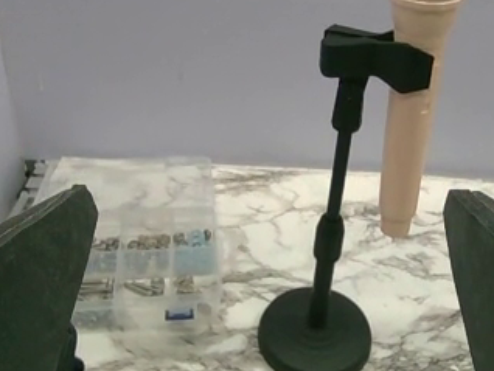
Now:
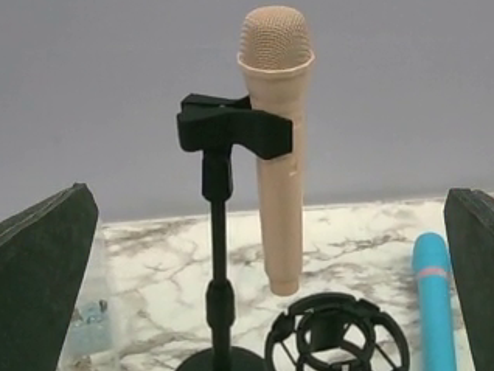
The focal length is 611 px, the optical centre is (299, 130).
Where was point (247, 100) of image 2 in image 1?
[391, 34]
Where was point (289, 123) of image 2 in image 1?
[430, 59]
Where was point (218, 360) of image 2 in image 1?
[316, 294]
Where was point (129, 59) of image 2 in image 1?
[258, 6]
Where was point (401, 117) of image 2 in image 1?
out of view
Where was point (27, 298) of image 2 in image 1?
on the gripper
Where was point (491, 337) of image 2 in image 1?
on the gripper
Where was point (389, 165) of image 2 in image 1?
out of view
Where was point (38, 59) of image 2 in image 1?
out of view
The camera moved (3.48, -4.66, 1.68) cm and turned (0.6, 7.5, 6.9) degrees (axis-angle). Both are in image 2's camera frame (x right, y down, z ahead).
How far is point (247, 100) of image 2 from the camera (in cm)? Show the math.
Same point in image 1: (391, 34)
Lens distortion: small
Corrected for the turn = (391, 34) rotated by (-0.6, -7.5, -6.9) degrees = (299, 36)
Shift in y = 36 - 100 = -64 px
Pixels from centre = 36 - 130 = -94 px
Depth = (focal length * move down - pixels from centre * move ahead) / shift = (611 * (-4.66) - (-94) * 1.68) / (-64) = (-2847.26 - (-157.92)) / (-64) = -2689.34 / (-64) = 42.0 cm
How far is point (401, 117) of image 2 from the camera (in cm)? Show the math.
Same point in image 1: out of view, so can't triangulate
Depth ~ 79.6 cm
